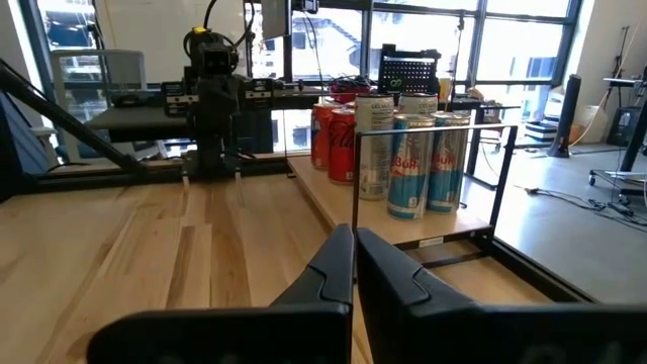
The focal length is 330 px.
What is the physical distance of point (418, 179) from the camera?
0.43 m

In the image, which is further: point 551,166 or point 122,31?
point 551,166

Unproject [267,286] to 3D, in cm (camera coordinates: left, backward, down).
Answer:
(7.3, -38.3, 12.0)

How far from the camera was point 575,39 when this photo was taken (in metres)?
4.01

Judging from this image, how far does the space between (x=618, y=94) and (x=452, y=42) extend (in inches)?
99.49

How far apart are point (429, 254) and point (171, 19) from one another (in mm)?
2943

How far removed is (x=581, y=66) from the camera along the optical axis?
13.313ft

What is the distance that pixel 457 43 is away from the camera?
347.6 centimetres

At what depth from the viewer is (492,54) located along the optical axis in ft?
12.54

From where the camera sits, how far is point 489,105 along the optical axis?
3160 millimetres

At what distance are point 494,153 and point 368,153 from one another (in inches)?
150.60

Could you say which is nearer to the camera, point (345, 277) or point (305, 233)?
point (345, 277)

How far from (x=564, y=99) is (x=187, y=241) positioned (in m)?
4.52

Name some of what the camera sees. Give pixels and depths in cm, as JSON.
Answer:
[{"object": "shelf", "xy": [444, 238], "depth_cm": 41.1}]

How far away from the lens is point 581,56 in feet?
13.16

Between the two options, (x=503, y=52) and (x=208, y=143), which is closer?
(x=208, y=143)

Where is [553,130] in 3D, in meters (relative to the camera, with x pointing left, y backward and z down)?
(-2.833, -4.134, -0.671)

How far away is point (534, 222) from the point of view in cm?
249.2
